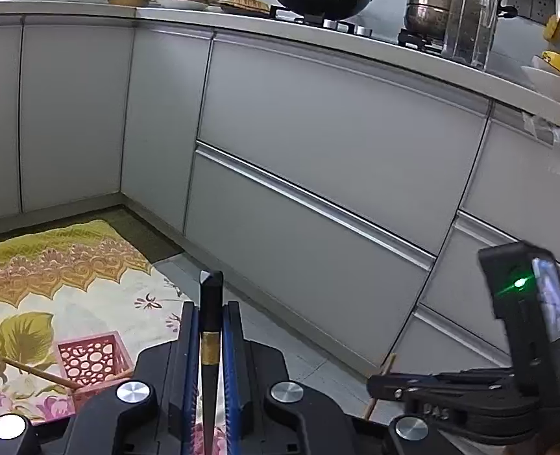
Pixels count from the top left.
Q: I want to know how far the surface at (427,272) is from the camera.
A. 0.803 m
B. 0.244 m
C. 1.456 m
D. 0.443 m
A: A
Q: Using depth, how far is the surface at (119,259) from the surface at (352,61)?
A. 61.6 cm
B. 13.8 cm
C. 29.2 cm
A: A
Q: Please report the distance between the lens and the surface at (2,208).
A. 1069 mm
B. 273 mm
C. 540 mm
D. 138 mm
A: A
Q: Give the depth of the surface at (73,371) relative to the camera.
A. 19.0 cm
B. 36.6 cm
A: B
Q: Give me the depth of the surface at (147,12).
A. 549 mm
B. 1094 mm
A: B
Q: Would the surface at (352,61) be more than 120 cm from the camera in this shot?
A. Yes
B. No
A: B
